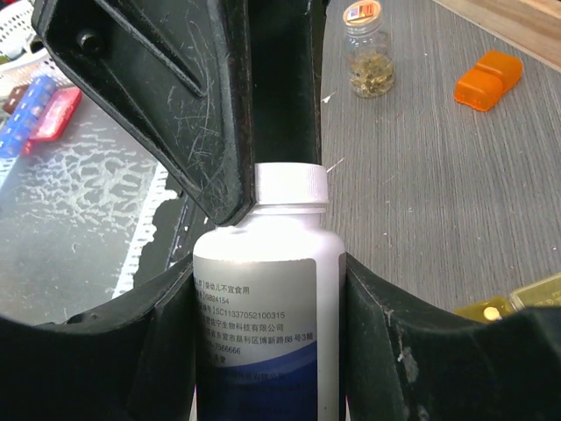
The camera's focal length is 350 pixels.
From the image, the width of the orange box at pixel (x=478, y=91) is estimated at 44 mm.
Seen from the camera, the white pill bottle lies at a depth of 91 mm.
Of the white basket and the white cap at pixel (x=283, y=183), the camera is closer to the white cap.
The width of the white cap at pixel (x=283, y=183) is 12 mm.
The orange box at pixel (x=478, y=91) appears at a camera distance of 338 mm.
